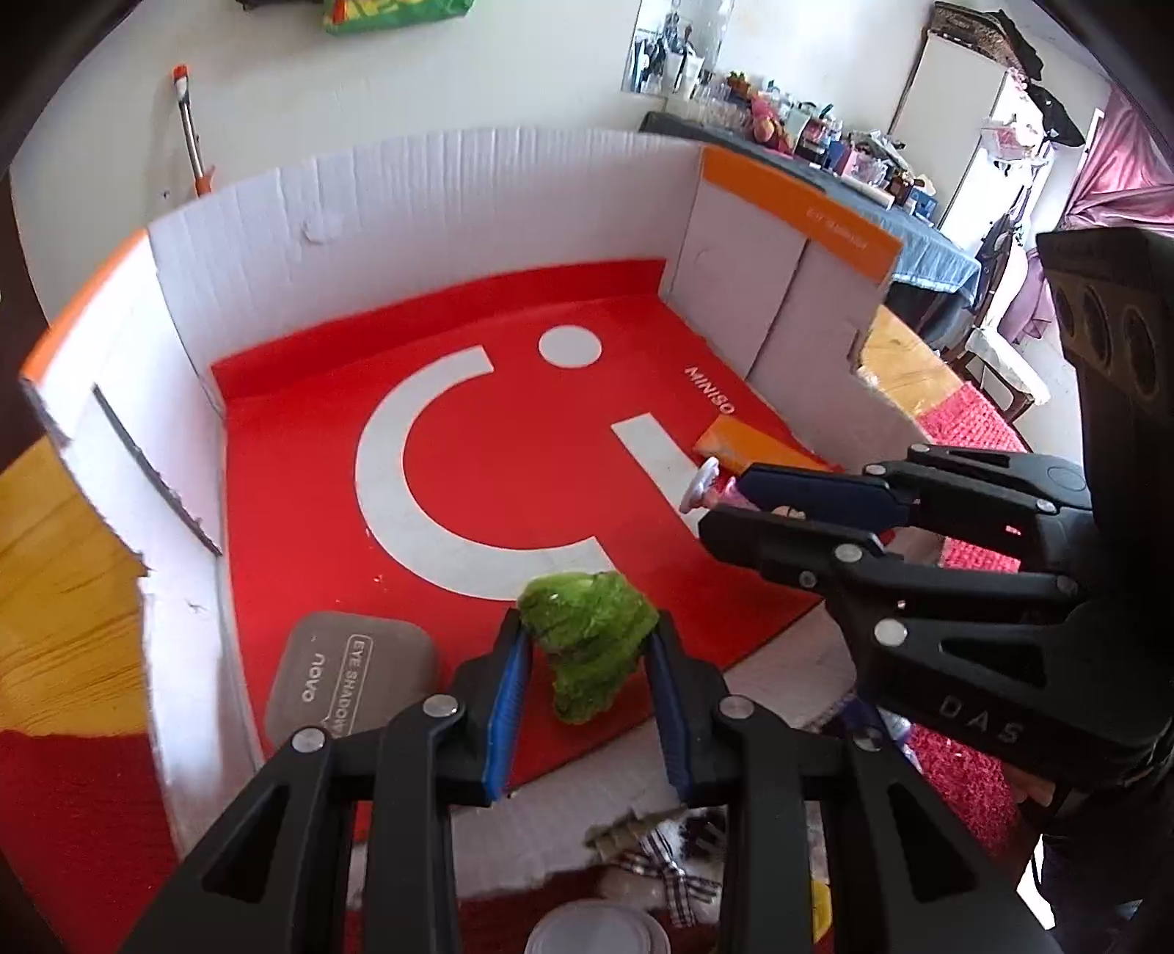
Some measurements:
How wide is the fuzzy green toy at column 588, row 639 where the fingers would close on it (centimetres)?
About 3.0 centimetres.
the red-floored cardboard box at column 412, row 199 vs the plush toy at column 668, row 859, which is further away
The red-floored cardboard box.
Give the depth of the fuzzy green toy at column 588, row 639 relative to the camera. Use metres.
About 0.102 metres.
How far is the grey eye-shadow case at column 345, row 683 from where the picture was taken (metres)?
About 0.102 metres.
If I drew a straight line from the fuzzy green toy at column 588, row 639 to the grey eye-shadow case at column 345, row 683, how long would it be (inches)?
About 2.6 inches.
